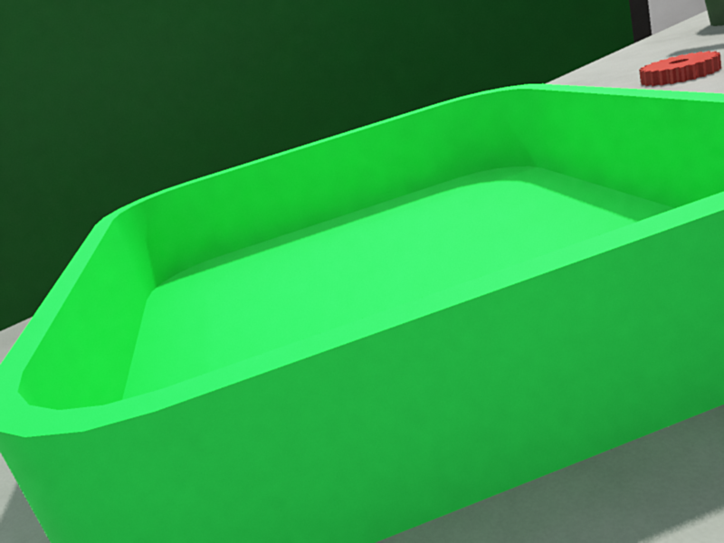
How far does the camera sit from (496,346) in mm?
120

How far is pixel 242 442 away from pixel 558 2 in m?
0.97

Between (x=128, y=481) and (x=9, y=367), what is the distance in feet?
0.17

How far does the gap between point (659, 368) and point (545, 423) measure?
2.5 centimetres

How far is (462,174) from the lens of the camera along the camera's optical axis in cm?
34.5

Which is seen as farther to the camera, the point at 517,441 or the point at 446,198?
the point at 446,198

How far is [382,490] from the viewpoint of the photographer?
0.12 meters

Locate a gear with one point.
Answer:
(681, 69)

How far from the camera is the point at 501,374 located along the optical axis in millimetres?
122

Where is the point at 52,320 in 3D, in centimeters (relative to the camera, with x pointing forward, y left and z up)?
(17.1, 8.0, -1.3)

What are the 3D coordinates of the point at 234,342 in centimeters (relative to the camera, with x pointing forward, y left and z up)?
(22.5, 4.3, -2.4)

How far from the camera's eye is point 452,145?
13.38 inches

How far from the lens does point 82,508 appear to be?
0.12 metres

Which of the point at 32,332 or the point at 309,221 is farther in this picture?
the point at 309,221

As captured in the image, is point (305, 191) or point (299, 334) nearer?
point (299, 334)

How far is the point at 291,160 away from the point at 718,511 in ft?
0.82

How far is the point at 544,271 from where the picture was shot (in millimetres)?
118

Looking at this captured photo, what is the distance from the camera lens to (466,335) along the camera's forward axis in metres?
0.12
